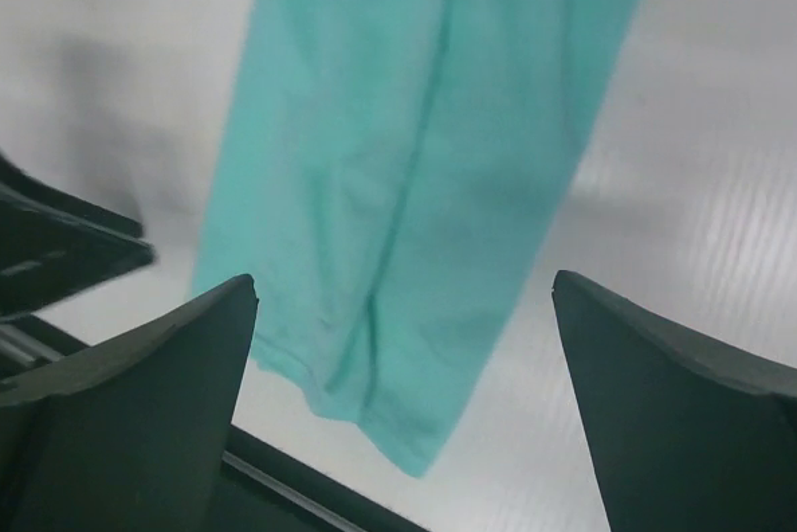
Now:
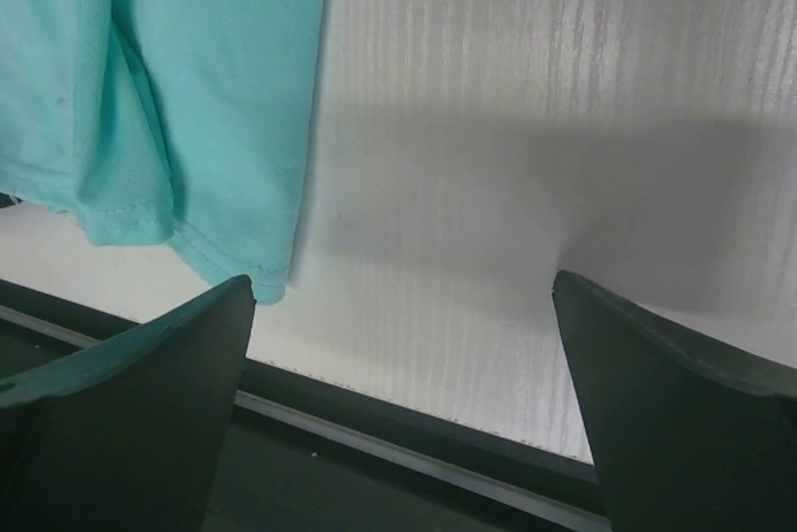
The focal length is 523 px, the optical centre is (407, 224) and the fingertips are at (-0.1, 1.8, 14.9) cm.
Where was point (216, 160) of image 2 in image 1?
[406, 378]
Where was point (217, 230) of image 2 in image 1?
[396, 422]
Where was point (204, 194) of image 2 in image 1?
[389, 394]
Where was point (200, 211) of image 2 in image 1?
[384, 404]
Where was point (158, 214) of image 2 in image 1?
[362, 405]
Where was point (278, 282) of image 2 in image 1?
[427, 467]
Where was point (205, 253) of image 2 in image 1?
[383, 432]
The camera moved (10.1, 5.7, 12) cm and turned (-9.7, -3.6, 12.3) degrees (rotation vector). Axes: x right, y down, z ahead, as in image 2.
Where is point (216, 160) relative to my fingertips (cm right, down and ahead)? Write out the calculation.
In image 1: (406, 378)
Lens distortion: small
With the camera's turn undone = (406, 378) rotated by (9.7, 3.6, -12.3) degrees = (461, 280)
Disparity in x = 461 − 216 = 245 px
Pixels from centre = 461 − 407 = 54 px
Depth = (focal length × move right − pixels from centre × move ahead) / disparity = (523 × 10.1 − 54 × 12) / 245 = (5282.3 − 648) / 245 = 4634.3 / 245 = 18.9 cm
Right of the camera = (x − centre x) × depth / focal length = (216 − 407) × 18.9 / 523 = -6.9 cm
Down from the camera = (y − centre y) × depth / focal length = (160 − 224) × 18.9 / 523 = -2.3 cm
From the fingertips = (right, down, depth) − fingertips = (-6.9, -2.3, 18.9) − (-0.1, 1.8, 14.9) = (-6.8, -4.1, 4.0) cm
Would the fingertips close on that exact spot? no
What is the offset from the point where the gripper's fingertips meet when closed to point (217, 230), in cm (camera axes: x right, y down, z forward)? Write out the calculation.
In image 1: (396, 422)
Lens distortion: small
With the camera's turn undone = (396, 422) rotated by (9.7, 3.6, -12.3) degrees = (460, 322)
Disparity in x = 460 − 217 = 243 px
Pixels from centre = 460 − 407 = 53 px
Depth = (focal length × move right − pixels from centre × move ahead) / disparity = (523 × 10.1 − 53 × 12) / 243 = (5282.3 − 636) / 243 = 4646.3 / 243 = 19.1 cm
Right of the camera = (x − centre x) × depth / focal length = (217 − 407) × 19.1 / 523 = -6.9 cm
Down from the camera = (y − centre y) × depth / focal length = (230 − 224) × 19.1 / 523 = 0.2 cm
From the fingertips = (right, down, depth) − fingertips = (-6.9, 0.2, 19.1) − (-0.1, 1.8, 14.9) = (-6.8, -1.6, 4.2) cm
Would the fingertips close on that exact spot? no
